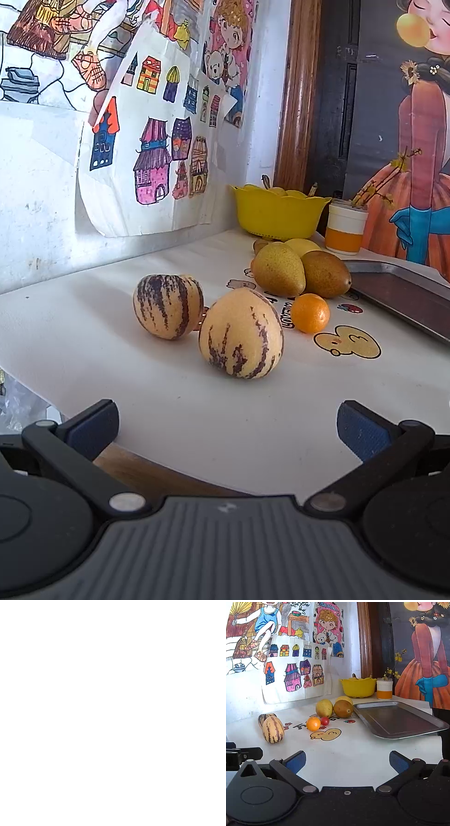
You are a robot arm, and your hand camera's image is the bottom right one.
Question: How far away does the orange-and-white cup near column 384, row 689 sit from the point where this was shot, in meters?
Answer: approximately 0.578 m

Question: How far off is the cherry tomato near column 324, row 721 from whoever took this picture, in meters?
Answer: approximately 0.316 m

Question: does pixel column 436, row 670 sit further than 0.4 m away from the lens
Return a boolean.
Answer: true

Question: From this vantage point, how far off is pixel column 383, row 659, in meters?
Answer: approximately 0.867 m

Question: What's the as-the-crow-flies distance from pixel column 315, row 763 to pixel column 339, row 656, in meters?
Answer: approximately 0.650 m

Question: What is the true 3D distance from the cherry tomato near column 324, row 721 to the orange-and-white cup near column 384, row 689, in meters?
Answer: approximately 0.389 m

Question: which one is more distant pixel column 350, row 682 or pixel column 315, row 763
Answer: pixel column 350, row 682

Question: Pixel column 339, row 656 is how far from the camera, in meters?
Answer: approximately 0.689 m

